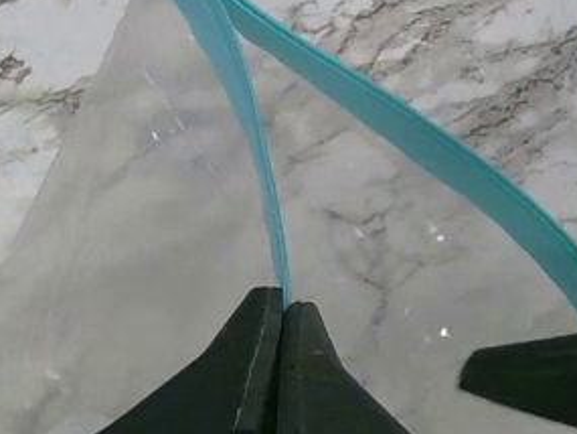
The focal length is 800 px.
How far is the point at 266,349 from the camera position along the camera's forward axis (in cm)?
11.2

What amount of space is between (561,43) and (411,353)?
15.9 cm

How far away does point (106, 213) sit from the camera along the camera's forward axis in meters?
0.34

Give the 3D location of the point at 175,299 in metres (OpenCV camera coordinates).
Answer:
(-0.048, 0.035, 0.341)

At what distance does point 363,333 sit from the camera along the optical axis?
353mm

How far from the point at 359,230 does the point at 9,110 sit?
0.514 ft

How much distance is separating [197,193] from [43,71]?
0.266ft

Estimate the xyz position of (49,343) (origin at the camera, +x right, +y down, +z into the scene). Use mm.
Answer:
(-100, 53, 334)

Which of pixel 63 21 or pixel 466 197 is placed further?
pixel 466 197

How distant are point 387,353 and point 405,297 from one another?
27 millimetres

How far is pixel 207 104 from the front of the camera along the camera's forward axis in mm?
343

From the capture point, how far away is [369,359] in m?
0.35

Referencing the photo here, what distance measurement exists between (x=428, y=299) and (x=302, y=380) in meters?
0.27

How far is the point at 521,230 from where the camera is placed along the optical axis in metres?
0.36

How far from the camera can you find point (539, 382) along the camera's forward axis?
0.17 meters

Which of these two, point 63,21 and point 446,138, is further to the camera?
point 446,138

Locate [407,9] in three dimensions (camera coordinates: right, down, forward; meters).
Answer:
(0.054, -0.093, 0.355)

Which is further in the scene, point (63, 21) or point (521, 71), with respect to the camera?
point (521, 71)

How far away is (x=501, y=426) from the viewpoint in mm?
362

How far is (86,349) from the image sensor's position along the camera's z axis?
1.103 ft

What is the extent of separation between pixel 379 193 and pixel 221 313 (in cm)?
8.7
